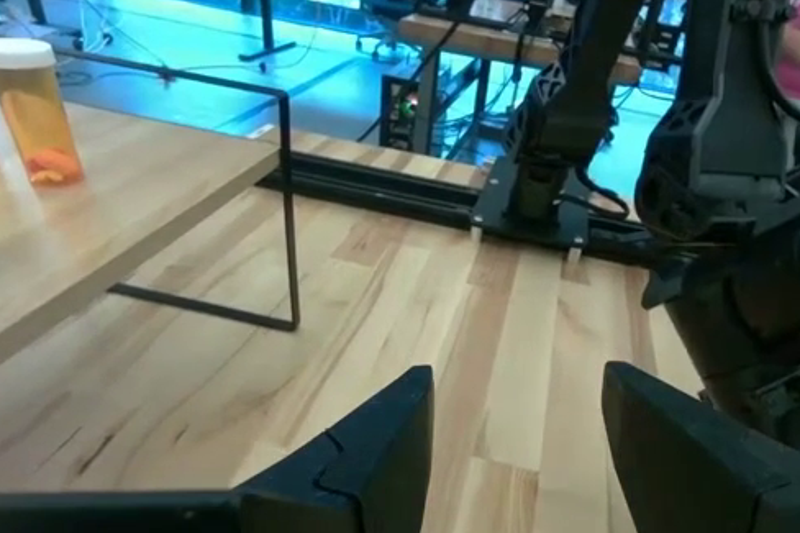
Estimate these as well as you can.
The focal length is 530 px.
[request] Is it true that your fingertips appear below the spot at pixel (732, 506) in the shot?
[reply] No.
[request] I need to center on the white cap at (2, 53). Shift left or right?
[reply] I'm going with left.
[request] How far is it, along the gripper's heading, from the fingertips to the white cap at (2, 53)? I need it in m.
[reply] Estimated 0.145 metres.
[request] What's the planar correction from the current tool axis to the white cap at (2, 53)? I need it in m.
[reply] You'd move 0.206 metres to the left and 0.075 metres up.
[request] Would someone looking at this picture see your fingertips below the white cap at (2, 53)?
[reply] Yes.
